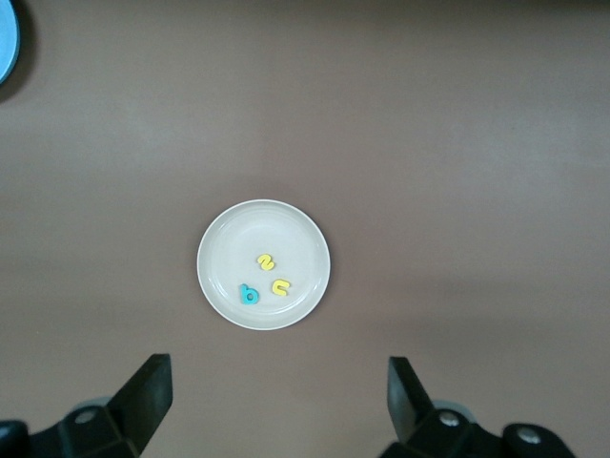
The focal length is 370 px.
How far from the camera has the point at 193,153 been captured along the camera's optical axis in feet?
1.823

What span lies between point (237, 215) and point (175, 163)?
4.86 inches

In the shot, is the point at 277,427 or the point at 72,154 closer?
the point at 72,154

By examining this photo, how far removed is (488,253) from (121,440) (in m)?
0.582

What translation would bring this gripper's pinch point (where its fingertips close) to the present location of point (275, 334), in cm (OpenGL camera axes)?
(-3.9, -10.6, -42.3)

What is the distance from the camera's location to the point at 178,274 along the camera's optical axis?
1.891 feet

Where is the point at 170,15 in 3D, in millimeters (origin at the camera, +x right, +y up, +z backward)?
(-201, 314, -534)

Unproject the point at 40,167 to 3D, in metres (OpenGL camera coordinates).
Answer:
(-0.407, 0.096, -0.557)

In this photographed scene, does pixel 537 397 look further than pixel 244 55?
Yes

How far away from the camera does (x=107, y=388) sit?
0.598 metres

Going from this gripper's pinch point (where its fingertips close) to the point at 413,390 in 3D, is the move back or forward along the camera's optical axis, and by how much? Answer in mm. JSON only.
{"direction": "back", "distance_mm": 44}

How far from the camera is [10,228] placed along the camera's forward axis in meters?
0.567

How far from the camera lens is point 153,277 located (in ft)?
1.893

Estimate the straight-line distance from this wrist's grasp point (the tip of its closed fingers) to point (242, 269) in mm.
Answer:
415

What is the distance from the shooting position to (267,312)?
57.4 cm

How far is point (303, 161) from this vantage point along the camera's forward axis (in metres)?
0.557

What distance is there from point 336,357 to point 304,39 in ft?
1.603

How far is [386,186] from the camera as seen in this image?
0.562 meters

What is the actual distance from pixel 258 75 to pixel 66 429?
525mm

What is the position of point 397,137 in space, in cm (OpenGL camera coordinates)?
(13.6, 13.9, -55.3)

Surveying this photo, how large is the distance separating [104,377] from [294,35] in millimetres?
612

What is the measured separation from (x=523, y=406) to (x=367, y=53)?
614mm

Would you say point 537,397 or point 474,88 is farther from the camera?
point 537,397

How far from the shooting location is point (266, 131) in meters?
0.552

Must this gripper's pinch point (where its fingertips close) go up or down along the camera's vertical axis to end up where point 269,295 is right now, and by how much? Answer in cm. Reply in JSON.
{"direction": "down", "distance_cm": 4.1}
